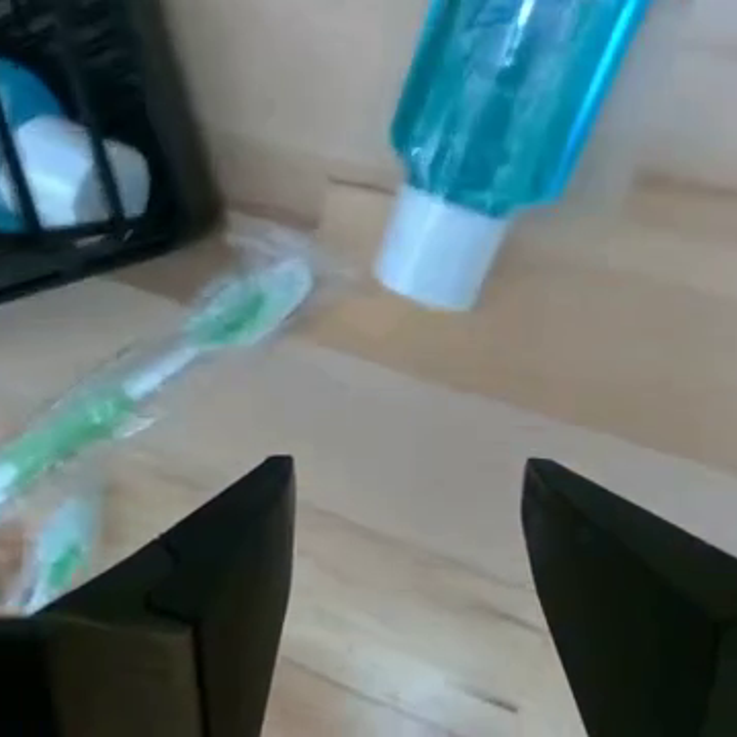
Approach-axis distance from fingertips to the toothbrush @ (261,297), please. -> 68 mm
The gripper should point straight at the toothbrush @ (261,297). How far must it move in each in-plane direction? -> 32 mm to the left and 14 mm up
